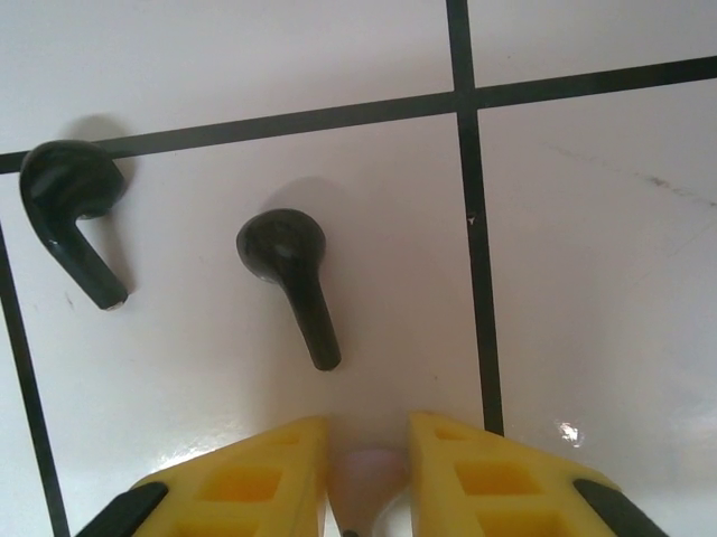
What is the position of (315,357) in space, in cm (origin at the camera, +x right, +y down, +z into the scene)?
(-0.8, 1.7, 8.7)

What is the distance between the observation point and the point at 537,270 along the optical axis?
0.088 meters

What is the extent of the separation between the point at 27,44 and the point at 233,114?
0.043 m

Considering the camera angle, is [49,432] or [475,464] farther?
[49,432]

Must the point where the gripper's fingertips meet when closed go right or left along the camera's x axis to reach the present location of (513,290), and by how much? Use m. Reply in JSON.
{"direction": "right", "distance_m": 0.029}

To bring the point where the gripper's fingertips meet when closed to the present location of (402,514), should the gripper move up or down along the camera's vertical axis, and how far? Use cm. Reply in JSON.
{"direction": "down", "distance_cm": 1.8}

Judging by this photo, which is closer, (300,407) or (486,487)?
(486,487)

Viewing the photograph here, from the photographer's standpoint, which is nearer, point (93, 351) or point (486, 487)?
point (486, 487)

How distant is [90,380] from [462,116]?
0.095 meters

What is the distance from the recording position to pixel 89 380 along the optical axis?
0.313 feet

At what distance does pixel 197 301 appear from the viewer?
3.61 inches

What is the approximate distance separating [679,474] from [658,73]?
0.266 ft

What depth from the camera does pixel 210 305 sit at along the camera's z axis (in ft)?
0.301

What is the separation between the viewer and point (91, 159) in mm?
82

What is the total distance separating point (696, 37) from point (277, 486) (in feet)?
0.348

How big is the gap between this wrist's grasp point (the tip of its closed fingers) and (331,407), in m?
0.010

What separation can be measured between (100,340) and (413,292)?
0.222 ft

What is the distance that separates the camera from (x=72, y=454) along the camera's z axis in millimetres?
98

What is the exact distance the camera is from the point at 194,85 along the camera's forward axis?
0.282 ft

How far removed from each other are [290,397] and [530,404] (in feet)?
0.164

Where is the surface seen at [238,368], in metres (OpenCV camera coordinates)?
(-0.025, 0.020, 0.093)

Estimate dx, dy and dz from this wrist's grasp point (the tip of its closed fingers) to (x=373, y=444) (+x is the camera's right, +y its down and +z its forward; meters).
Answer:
(0.001, 0.002, 0.001)

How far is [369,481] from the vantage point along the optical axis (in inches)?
3.62

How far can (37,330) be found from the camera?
0.095 meters

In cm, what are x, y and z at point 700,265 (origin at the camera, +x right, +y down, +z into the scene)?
(6.7, -0.1, 8.6)
